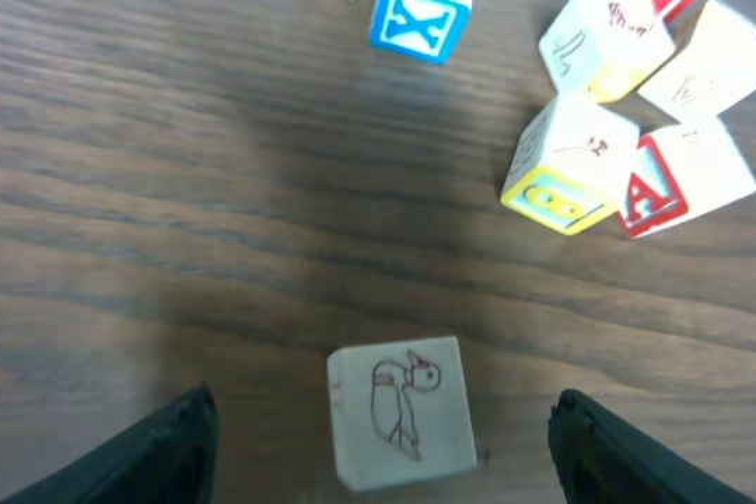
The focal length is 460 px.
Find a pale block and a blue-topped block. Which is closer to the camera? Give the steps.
Pale block: at (573, 160), depth: about 13.9 cm
Blue-topped block: at (417, 25), depth: about 16.1 cm
Comparison: 13.9 < 16.1
Answer: pale block
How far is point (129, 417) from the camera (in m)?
0.119
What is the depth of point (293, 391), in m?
0.130
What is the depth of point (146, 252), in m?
0.132
